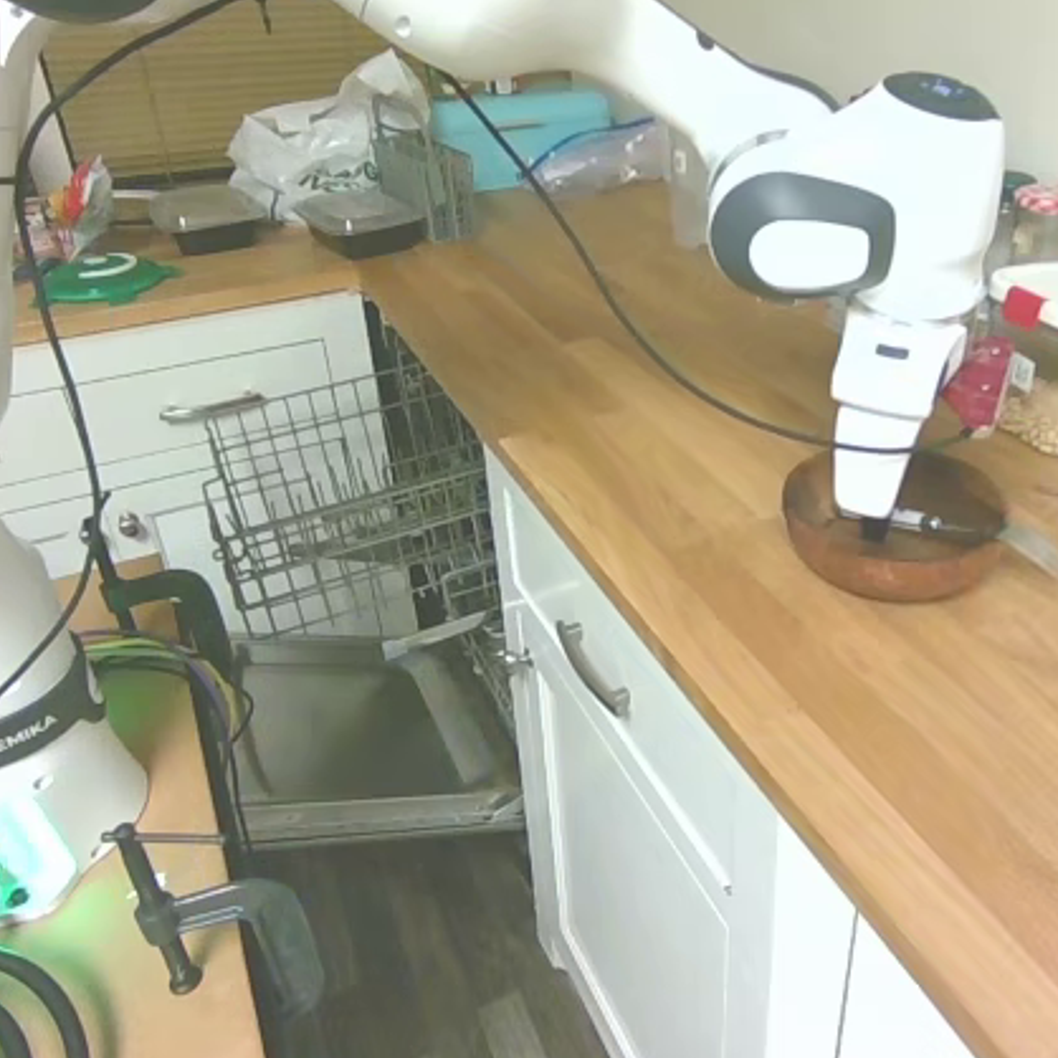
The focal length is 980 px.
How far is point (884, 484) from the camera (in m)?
0.626
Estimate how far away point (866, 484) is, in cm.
63.1
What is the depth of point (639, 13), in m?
0.598
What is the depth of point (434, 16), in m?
0.491
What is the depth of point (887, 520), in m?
0.738
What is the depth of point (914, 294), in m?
0.604
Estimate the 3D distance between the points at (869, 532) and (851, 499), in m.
0.124
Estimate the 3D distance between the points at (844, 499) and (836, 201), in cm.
19.6
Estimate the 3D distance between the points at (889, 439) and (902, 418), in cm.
1.5
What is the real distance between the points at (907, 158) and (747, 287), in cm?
11.6
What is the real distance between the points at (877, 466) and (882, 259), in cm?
13.1
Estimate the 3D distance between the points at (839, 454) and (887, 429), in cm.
3.5
